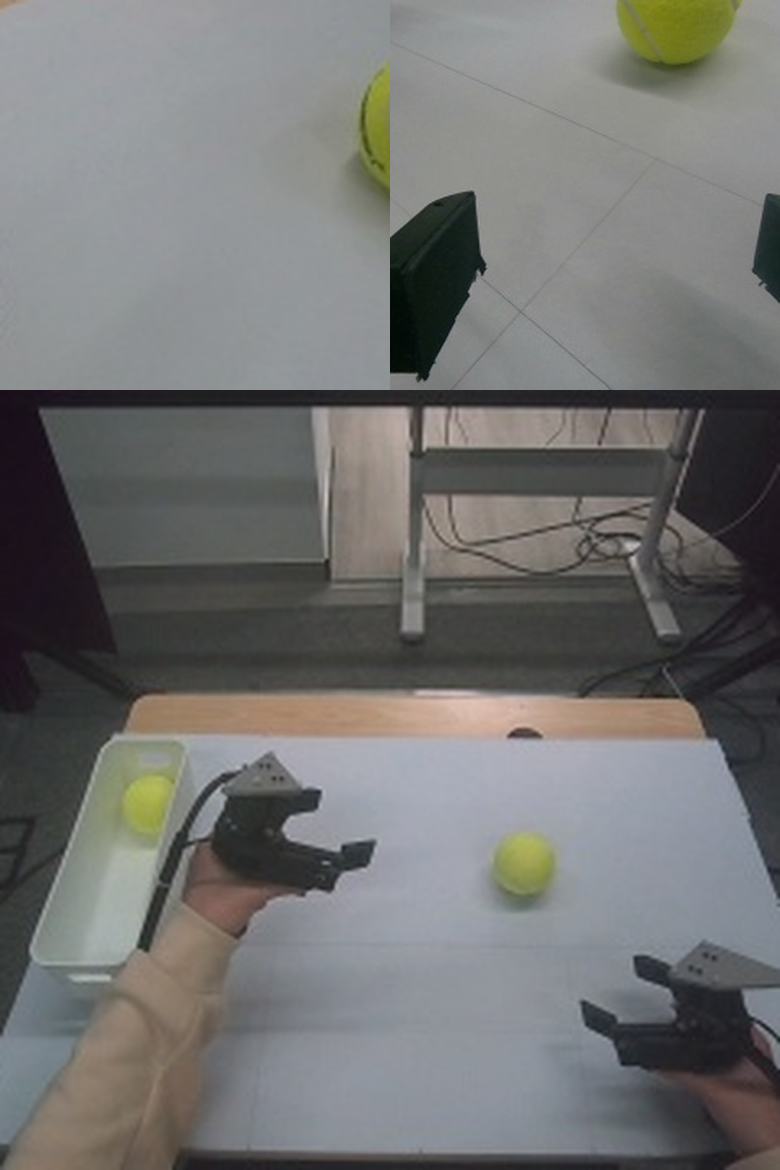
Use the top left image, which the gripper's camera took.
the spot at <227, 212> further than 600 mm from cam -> no
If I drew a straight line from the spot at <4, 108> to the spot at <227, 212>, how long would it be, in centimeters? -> 11.5 cm
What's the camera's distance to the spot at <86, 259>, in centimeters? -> 26.7 cm
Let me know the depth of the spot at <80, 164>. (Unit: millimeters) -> 303 mm
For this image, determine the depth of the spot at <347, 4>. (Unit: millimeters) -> 417 mm
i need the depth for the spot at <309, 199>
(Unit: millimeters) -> 300 mm
